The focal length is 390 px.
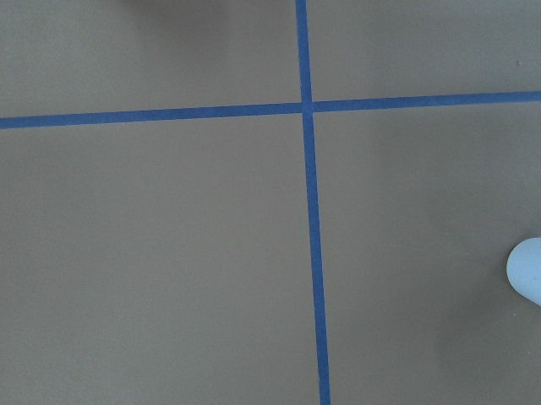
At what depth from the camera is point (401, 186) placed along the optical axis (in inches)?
14.54

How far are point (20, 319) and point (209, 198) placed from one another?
0.669ft

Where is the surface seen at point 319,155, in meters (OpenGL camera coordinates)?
(0.045, 0.046, -0.366)

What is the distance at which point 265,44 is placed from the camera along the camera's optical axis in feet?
1.194

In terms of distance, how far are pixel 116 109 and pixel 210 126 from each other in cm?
8.7

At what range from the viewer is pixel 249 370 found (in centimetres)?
36.5

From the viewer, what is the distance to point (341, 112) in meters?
0.367

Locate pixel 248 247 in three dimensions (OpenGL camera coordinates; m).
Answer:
(-0.020, -0.040, -0.364)

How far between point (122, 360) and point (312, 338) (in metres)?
0.175

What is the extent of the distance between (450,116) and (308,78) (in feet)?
0.456

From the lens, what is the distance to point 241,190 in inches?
14.32

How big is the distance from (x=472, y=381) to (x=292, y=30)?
0.373m

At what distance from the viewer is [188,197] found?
14.25 inches

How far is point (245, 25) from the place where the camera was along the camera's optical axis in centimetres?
36.3

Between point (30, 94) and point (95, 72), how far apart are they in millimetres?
62

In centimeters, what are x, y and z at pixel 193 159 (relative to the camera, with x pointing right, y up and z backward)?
(-7.1, 4.1, -36.2)

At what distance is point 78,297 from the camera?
359 mm

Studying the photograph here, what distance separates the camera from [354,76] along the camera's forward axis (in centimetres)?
36.7
